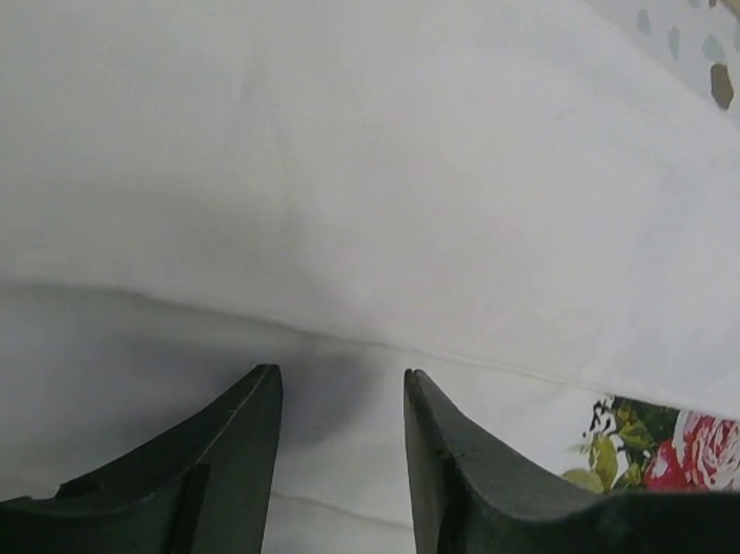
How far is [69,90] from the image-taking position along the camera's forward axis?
4.80 inches

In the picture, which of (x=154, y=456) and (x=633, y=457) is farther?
(x=633, y=457)

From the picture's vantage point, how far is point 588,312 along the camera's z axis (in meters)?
0.21

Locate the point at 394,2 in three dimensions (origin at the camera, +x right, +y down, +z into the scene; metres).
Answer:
(0.007, -0.078, 0.159)

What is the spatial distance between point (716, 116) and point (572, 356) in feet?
0.42

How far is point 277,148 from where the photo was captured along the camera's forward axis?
14.6 centimetres

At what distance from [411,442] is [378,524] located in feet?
0.21

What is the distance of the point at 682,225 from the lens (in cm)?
23.3

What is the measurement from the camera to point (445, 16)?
16.7 cm

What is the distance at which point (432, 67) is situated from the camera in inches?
6.57

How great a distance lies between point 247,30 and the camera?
0.14 metres

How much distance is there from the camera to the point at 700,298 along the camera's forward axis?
0.802 feet

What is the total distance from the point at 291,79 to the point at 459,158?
5.8 centimetres

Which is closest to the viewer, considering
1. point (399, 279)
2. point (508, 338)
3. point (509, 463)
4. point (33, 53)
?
point (509, 463)

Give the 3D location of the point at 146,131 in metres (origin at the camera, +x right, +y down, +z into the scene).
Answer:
(-0.052, -0.034, 0.130)

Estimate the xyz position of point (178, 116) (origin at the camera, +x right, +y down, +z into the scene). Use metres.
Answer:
(-0.046, -0.039, 0.133)

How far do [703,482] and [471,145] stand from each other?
20.7 centimetres

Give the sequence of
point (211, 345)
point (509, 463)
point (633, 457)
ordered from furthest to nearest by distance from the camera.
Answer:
point (633, 457)
point (211, 345)
point (509, 463)

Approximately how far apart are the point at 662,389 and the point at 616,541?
0.23 m

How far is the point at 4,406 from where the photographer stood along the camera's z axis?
0.12 m

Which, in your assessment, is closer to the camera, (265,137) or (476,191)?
(265,137)

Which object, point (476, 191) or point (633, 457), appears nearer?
point (476, 191)

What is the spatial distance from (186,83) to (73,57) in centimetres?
2.4
